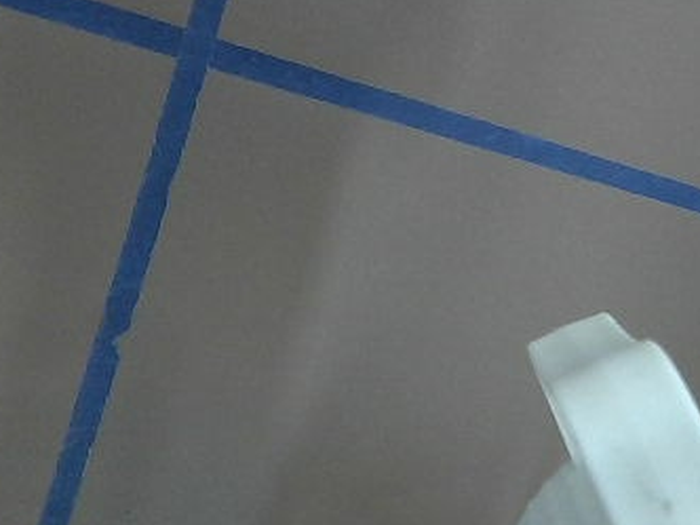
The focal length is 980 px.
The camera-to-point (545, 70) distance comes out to 13.8in.
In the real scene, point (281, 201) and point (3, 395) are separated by 4.3in, point to point.
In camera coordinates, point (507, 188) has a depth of 14.3in.
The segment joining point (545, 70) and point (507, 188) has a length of 1.8in.
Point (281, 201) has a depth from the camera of 13.5in.
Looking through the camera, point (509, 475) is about 15.8in away.
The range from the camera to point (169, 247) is 13.3in.
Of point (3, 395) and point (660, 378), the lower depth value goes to point (660, 378).
